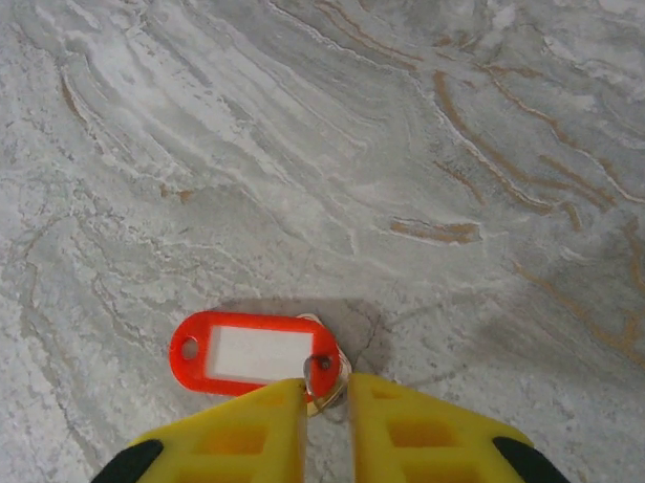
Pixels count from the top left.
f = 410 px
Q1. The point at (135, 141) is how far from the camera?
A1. 138 mm or so.

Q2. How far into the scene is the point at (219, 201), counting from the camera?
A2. 127 mm, roughly.

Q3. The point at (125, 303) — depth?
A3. Its depth is about 125 mm.

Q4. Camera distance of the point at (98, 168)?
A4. Maybe 138 mm.

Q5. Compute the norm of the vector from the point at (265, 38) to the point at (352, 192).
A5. Close to 64 mm.

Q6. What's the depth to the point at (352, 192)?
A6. 120 mm or so.

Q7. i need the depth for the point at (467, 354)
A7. The depth is 104 mm.

